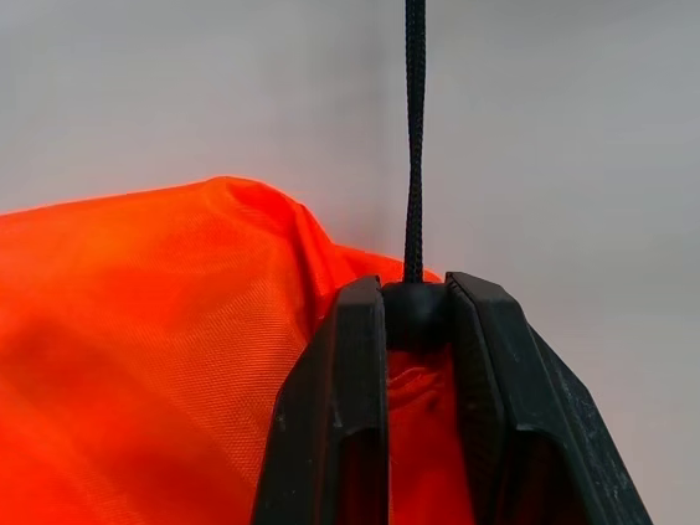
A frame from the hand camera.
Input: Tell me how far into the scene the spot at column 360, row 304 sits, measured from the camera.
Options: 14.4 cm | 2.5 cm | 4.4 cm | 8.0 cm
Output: 8.0 cm
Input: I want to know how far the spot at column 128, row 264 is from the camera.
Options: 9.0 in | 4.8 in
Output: 4.8 in
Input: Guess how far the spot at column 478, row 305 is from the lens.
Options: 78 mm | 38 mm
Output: 78 mm
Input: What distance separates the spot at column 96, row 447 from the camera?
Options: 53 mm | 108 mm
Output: 108 mm
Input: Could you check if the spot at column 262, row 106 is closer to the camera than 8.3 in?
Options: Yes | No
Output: Yes
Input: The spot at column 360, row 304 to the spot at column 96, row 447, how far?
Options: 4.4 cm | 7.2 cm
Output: 7.2 cm
